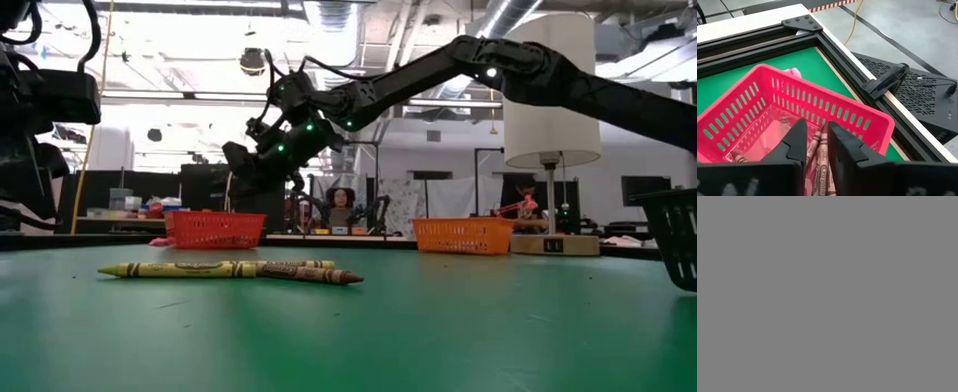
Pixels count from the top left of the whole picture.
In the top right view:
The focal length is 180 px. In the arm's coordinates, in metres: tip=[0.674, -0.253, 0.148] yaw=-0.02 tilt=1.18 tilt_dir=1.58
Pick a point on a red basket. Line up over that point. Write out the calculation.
Red basket: at (789, 116)
Where the gripper would land: (818, 177)
Error right in the picture ≈ -0.031 m
Error up in the picture ≈ 0.078 m
Picture right, in the arm's axes = (cos(yaw), sin(yaw)) = (cos(-0.02), sin(-0.02)) = (1.000, -0.020)
Picture up, in the arm's axes = (-sin(yaw), cos(yaw)) = (0.020, 1.000)
Move = error right · picture right + error up · picture up = -0.031 · (1.000, -0.020) + 0.078 · (0.020, 1.000) = (-0.029, 0.079) m
Target = tip + move = (0.674, -0.253) + (-0.029, 0.079) = (0.645, -0.174) m
Length of the move = √((-0.029)² + 0.079²) = 0.084 m
Lined up to begin with (within 0.02 m)? 0.084 ≥ 0.02, so no
